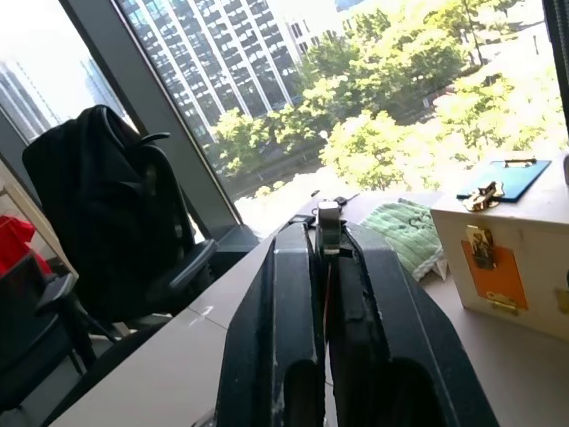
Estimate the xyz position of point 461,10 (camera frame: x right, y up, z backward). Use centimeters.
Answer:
(38.3, 43.9, -85.6)

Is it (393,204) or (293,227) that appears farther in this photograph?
(393,204)

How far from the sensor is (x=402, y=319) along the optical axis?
0.212 ft

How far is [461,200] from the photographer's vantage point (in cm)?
36.7

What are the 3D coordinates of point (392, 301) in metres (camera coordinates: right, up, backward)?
(0.018, -0.015, -0.068)

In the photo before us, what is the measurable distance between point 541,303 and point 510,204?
90mm

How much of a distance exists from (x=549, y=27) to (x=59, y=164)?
38.17 inches

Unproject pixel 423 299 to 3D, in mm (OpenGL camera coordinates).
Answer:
(24, -15, -70)

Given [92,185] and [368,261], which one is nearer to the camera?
[368,261]

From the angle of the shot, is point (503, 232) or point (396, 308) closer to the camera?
point (396, 308)

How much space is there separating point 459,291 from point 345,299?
387 mm

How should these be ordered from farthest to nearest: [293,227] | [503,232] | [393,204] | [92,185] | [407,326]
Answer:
[92,185], [393,204], [503,232], [293,227], [407,326]

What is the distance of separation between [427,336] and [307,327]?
1.9 cm

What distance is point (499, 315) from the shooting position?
1.261 ft

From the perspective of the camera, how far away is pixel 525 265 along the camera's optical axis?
0.332 metres

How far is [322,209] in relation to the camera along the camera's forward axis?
0.089 metres

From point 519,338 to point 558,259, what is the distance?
9.4cm

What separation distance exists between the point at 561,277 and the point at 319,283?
0.314 metres

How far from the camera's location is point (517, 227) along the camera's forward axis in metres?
0.318

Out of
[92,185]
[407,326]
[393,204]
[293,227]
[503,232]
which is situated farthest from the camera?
[92,185]

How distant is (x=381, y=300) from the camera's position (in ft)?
0.221

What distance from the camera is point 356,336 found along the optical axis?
0.209ft

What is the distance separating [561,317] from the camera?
33.5 cm
